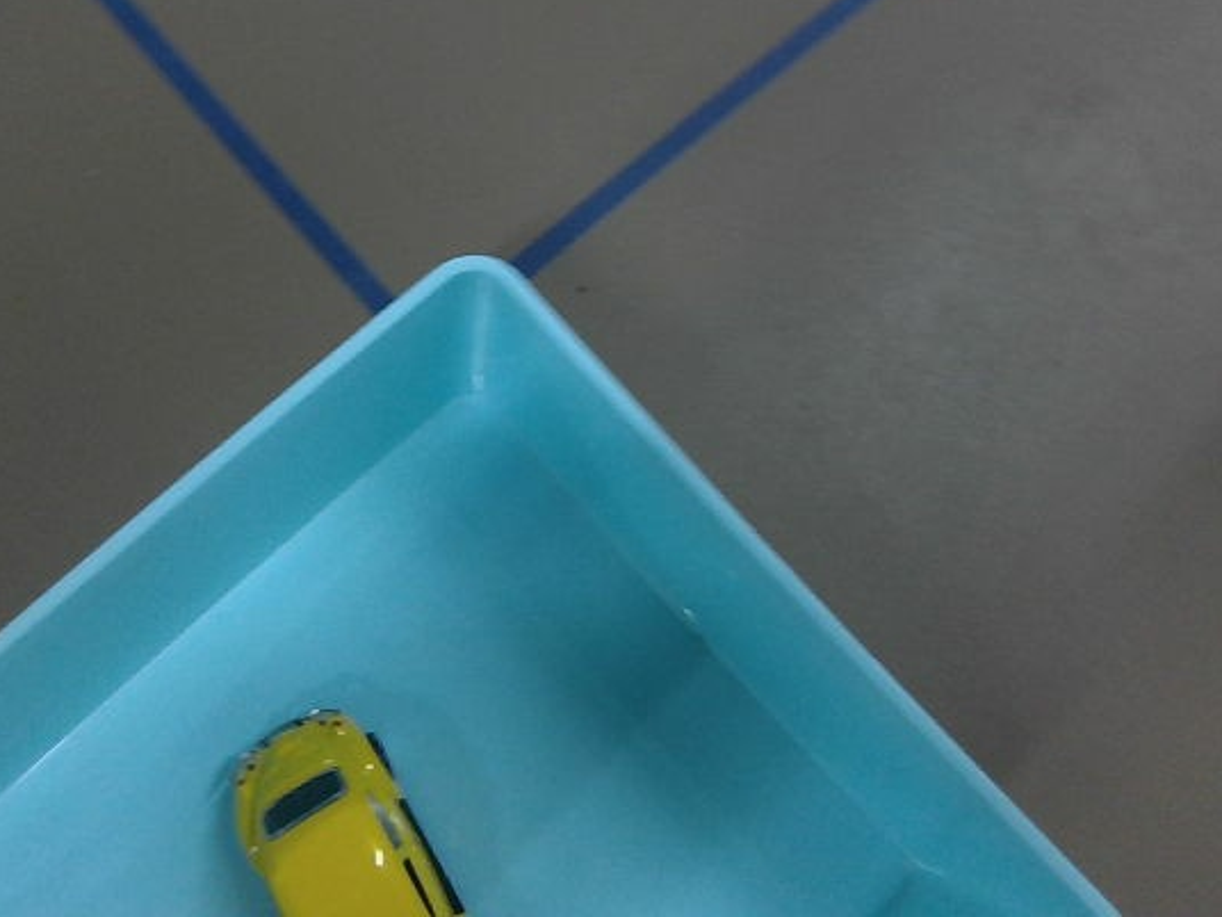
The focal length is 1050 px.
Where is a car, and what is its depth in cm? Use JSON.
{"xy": [331, 836], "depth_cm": 30.3}
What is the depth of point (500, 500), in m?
0.373
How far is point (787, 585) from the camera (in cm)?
28.3
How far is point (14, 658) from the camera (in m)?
0.266
